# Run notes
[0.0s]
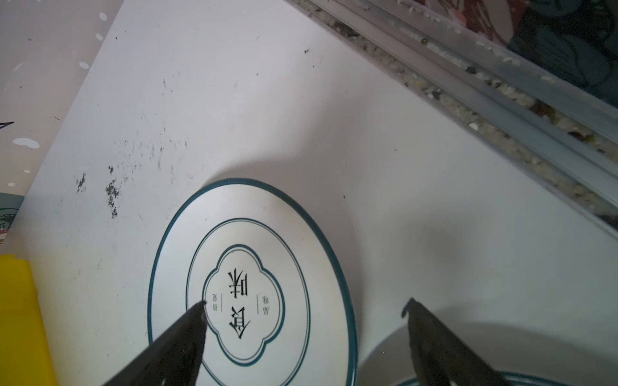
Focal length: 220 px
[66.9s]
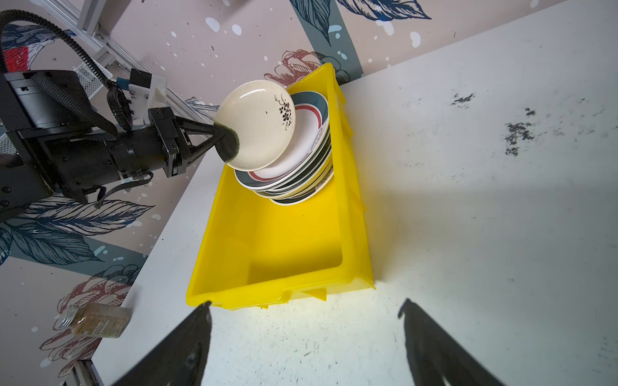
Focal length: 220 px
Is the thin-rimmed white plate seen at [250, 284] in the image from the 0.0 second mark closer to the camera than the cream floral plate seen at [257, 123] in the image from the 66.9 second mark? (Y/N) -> Y.
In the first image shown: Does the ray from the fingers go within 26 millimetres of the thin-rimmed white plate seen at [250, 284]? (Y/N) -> N.
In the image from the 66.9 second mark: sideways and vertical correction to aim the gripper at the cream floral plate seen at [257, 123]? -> Left by 85 millimetres, then up by 13 millimetres.
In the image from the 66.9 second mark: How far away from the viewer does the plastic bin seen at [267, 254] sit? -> 377 millimetres.
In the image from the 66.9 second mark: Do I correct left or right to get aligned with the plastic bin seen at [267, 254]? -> Left.
